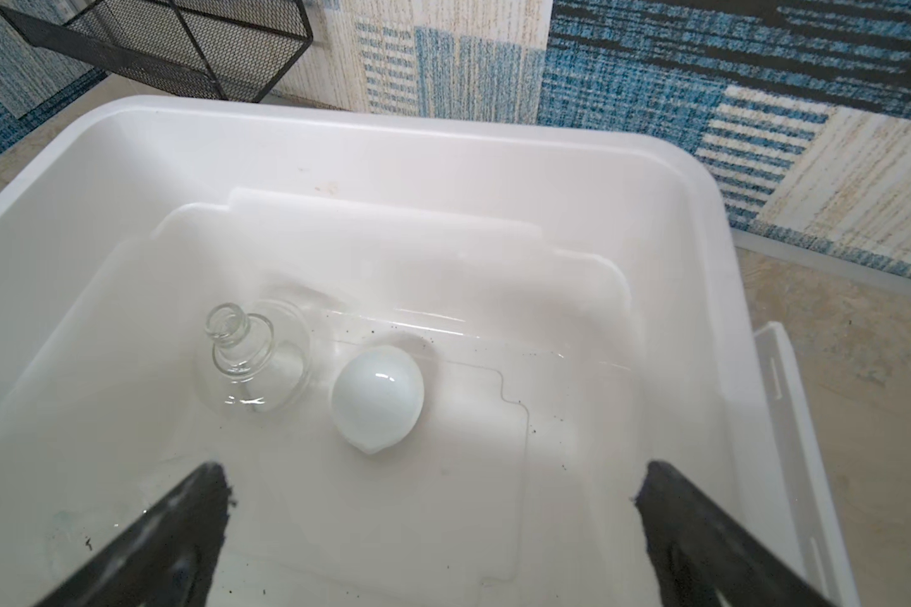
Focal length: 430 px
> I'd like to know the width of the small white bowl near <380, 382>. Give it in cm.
6.7 cm.
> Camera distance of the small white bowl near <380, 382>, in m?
0.309 m.
